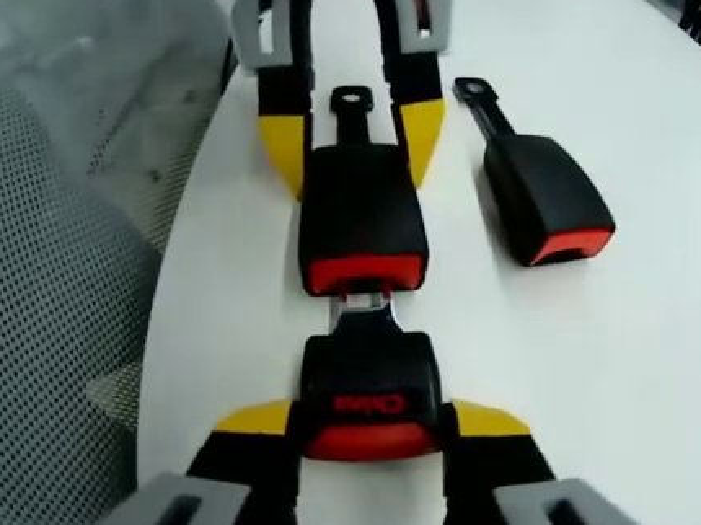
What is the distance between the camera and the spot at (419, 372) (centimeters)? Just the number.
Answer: 11.5
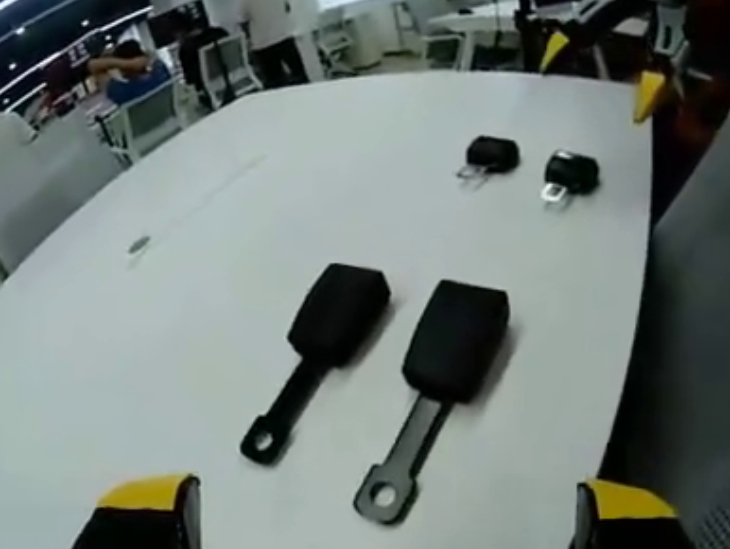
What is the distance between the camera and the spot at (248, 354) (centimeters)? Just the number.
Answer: 29.7
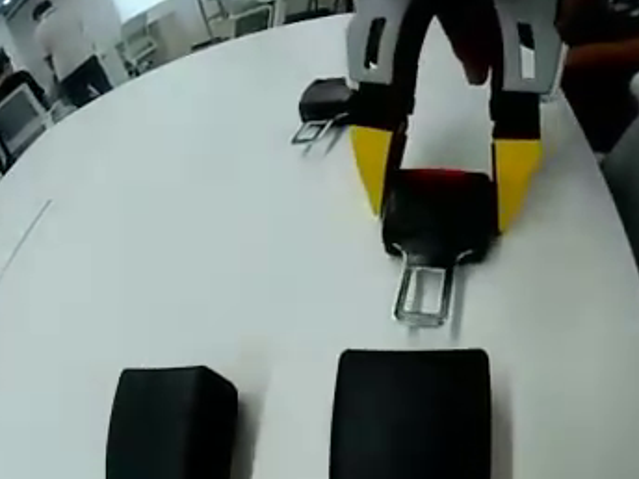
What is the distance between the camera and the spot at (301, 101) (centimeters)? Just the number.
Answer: 28.4
